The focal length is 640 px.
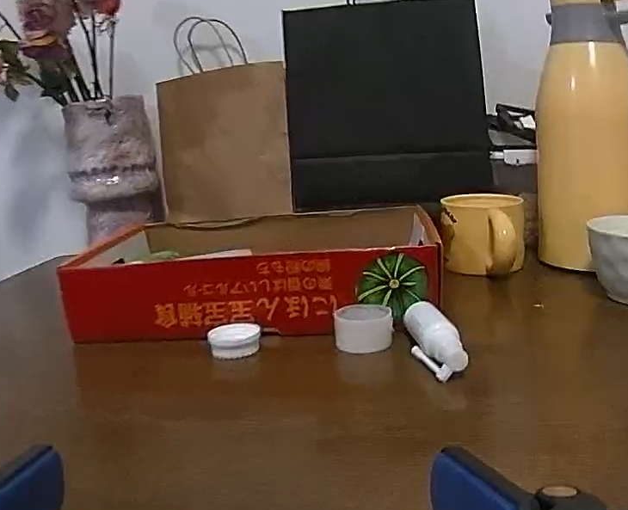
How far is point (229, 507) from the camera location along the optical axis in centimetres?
28.6

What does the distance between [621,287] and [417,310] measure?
0.206 meters

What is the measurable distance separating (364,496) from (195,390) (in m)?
0.176

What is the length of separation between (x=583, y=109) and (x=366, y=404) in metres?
0.420

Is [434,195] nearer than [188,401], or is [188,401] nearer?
[188,401]

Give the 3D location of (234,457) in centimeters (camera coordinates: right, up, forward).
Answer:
(-4.2, -10.9, 33.1)

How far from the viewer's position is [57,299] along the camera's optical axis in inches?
28.20

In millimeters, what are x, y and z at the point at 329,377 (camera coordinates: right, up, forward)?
(11, -84, 435)

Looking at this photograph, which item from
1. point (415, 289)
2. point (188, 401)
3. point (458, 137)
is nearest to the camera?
point (188, 401)

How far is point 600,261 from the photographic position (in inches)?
21.51

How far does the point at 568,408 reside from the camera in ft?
1.173

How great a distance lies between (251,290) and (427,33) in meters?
0.433

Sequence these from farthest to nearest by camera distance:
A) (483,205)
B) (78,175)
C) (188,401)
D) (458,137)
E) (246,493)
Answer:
(78,175), (458,137), (483,205), (188,401), (246,493)

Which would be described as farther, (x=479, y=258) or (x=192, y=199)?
(x=192, y=199)

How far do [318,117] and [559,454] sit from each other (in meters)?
0.584

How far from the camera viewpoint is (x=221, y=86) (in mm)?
874

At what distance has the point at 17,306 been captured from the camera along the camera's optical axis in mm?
695

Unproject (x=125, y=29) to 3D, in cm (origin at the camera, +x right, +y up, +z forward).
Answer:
(-28.9, 35.9, 93.5)

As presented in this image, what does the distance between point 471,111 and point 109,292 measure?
48.3 cm

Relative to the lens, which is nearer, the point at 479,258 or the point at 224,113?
the point at 479,258

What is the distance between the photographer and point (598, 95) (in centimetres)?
61.0

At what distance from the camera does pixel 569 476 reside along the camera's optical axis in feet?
0.937

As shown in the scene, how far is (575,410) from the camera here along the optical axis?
354 millimetres
